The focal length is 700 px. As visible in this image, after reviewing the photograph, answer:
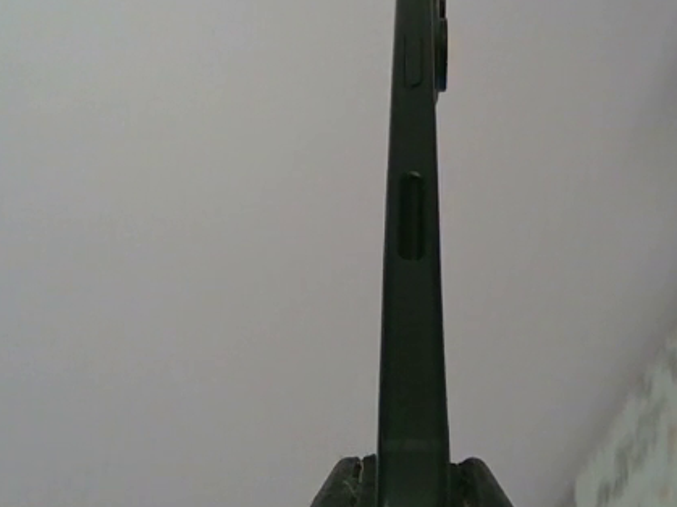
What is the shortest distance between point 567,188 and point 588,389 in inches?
6.68

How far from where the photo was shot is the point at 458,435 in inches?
22.21

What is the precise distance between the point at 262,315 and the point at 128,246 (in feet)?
0.356

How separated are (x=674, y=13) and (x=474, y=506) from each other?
1.643 feet

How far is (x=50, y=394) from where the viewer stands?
55.1cm

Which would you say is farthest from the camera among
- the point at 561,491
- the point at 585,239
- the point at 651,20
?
the point at 561,491

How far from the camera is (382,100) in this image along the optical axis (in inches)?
19.27

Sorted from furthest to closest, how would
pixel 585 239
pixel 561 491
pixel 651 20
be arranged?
pixel 561 491 → pixel 585 239 → pixel 651 20

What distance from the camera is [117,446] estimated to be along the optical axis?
22.09 inches

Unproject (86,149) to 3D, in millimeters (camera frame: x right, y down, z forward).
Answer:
(-174, -72, 499)

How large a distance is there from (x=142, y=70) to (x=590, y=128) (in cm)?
31.8

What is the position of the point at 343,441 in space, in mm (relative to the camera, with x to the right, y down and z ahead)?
(5, 150, 562)

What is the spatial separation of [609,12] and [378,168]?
197 millimetres

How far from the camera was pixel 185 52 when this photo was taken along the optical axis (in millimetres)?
480

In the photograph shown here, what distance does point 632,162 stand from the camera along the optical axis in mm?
505

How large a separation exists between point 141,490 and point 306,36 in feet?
1.225

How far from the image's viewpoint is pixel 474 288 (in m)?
0.529

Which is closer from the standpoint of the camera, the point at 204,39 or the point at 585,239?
the point at 204,39

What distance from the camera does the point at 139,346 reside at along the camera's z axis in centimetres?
53.9

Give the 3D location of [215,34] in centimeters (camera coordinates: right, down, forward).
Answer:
(-8.2, -14.8, 47.7)

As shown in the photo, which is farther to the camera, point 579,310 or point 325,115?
point 579,310

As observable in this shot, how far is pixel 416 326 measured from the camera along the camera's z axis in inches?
3.49

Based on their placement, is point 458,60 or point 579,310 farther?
point 579,310
